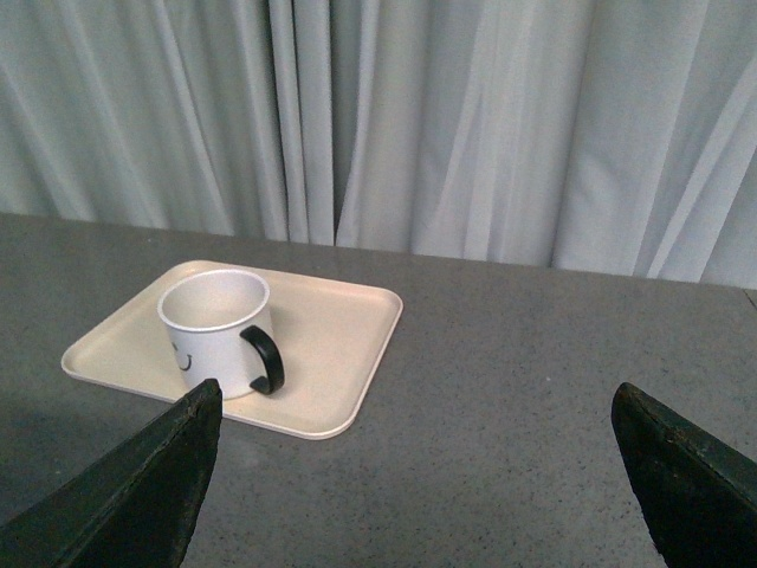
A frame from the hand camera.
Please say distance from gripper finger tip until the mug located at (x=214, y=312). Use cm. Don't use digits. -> forty centimetres
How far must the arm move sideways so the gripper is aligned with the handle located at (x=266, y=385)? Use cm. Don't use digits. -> eleven centimetres left
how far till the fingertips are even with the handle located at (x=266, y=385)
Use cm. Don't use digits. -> twenty-four centimetres
